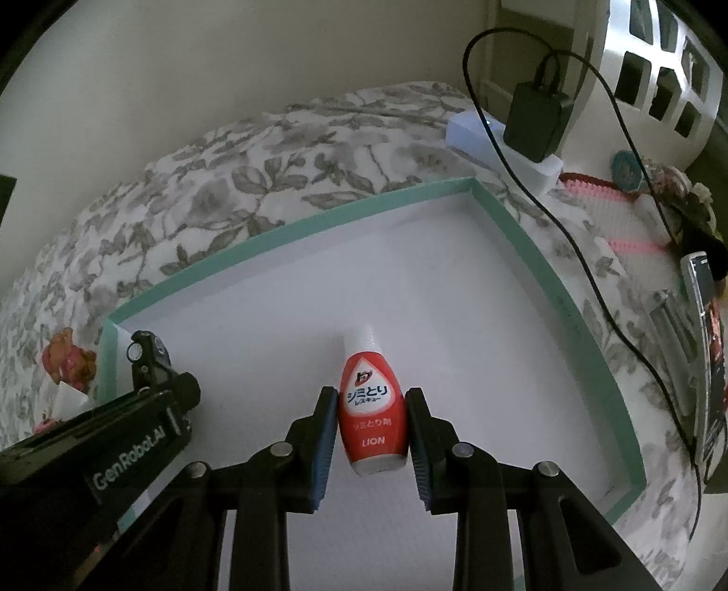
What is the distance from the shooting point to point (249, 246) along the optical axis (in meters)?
0.17

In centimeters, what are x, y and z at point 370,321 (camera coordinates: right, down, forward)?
(0.4, 1.5, 16.5)

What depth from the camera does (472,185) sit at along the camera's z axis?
18.5 cm

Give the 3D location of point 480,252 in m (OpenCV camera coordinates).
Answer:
(0.079, -0.030, 0.184)

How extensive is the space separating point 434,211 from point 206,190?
0.722 ft

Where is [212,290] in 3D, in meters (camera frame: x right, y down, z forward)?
(-0.105, -0.005, 0.183)

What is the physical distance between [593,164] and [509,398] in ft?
1.00

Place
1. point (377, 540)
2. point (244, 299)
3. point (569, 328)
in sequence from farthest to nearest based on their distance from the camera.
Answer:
1. point (244, 299)
2. point (569, 328)
3. point (377, 540)

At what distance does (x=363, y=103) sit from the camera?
0.32 meters

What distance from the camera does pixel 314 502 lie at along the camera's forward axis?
6.2 centimetres

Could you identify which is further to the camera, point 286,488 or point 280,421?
point 280,421

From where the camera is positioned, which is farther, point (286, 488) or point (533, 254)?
point (533, 254)

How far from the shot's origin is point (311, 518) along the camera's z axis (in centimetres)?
11.3

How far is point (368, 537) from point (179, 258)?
24.4cm

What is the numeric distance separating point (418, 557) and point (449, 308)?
0.14 metres

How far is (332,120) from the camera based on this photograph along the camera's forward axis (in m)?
0.30

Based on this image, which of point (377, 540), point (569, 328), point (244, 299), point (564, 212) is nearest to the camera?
point (377, 540)

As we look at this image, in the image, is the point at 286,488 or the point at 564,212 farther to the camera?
the point at 564,212

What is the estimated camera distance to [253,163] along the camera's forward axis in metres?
0.27

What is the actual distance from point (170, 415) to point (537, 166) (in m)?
0.31

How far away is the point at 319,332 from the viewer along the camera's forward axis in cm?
16.4

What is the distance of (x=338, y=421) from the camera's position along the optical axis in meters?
0.11

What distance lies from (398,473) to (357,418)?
0.05 metres
